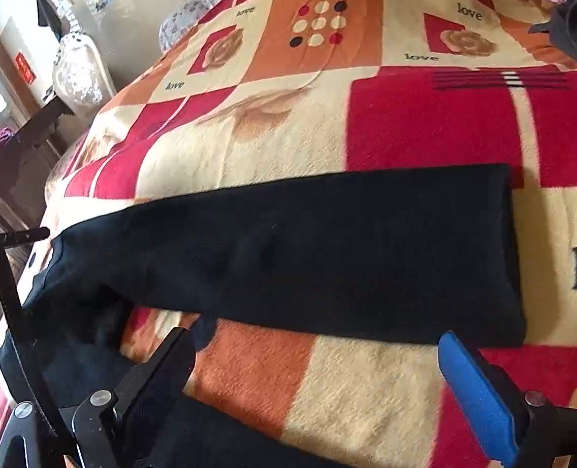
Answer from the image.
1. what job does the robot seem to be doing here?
folding or spreading dark fabric
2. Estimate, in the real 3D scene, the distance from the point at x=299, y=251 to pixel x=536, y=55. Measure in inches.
20.3 inches
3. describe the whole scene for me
a long piece of dark cloth is laid out across a patterned bedspread in red, orange and cream, with more dark fabric bunched up at the lower left. two dark gripper fingers with blue on them poke in from the bottom corners. the background at the upper left is a bit cluttered, with a pale wall behind it.
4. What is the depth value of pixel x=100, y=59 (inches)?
45.8 inches
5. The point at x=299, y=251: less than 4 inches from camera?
no
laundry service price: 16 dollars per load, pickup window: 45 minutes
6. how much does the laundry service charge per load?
it charges 16 dollars per load.
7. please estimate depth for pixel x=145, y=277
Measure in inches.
9.8 inches
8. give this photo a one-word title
laundry
